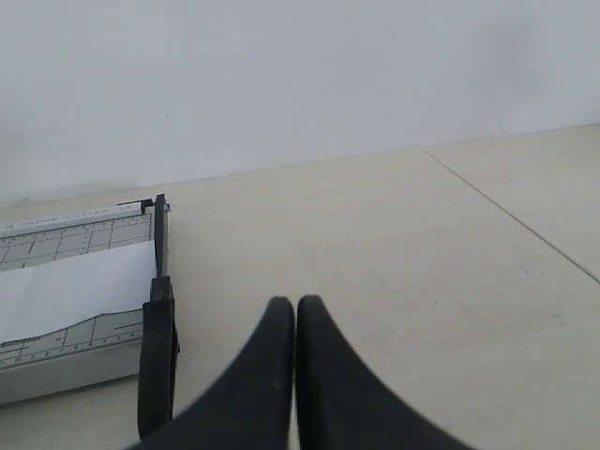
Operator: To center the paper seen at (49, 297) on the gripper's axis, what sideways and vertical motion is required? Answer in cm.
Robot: Go 21.3 centimetres to the left and 14.5 centimetres down.
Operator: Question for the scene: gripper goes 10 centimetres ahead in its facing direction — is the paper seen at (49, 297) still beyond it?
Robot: Yes.
